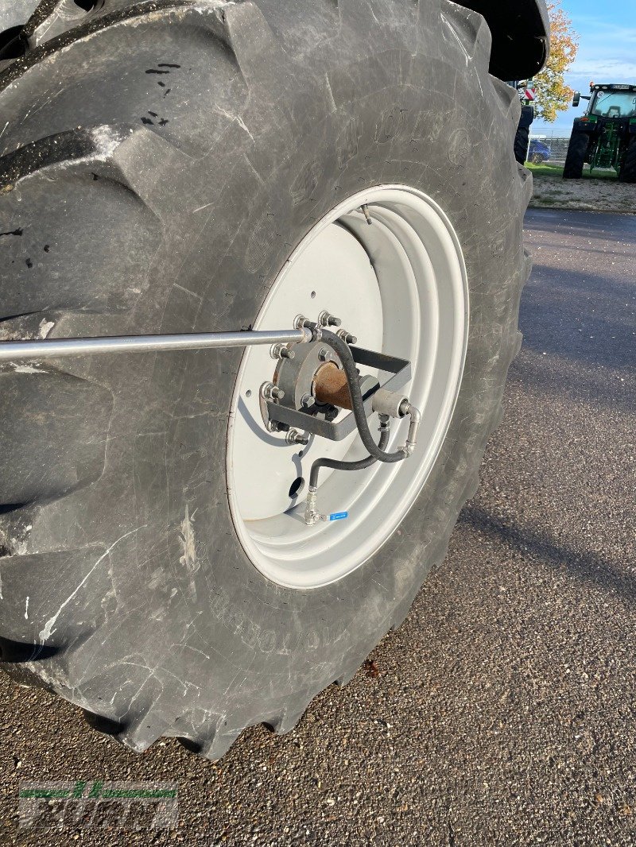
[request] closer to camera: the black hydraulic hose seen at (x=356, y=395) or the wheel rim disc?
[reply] black hydraulic hose
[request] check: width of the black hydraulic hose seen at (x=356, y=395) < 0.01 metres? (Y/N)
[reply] N.
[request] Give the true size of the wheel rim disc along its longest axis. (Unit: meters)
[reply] 1.04
